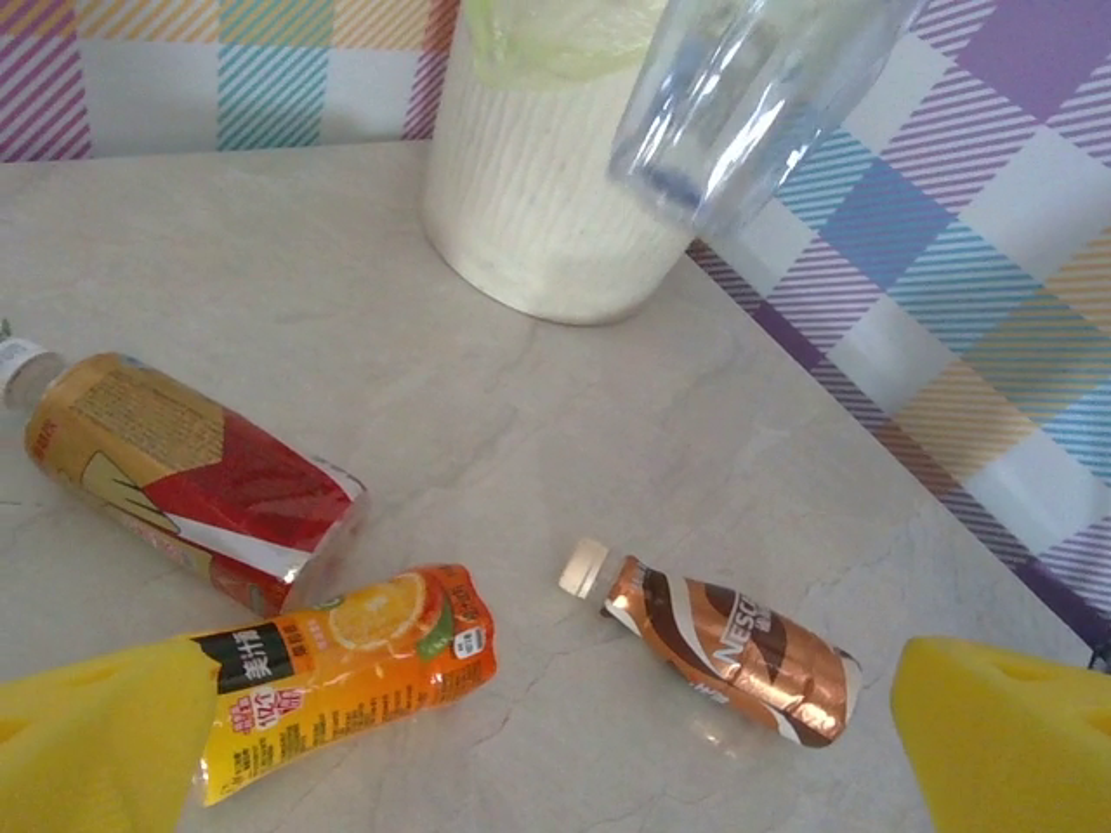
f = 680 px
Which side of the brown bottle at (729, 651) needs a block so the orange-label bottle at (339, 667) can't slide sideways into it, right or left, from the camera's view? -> left
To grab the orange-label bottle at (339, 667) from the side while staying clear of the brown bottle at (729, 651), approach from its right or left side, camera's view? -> left
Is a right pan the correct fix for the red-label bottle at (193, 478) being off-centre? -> no
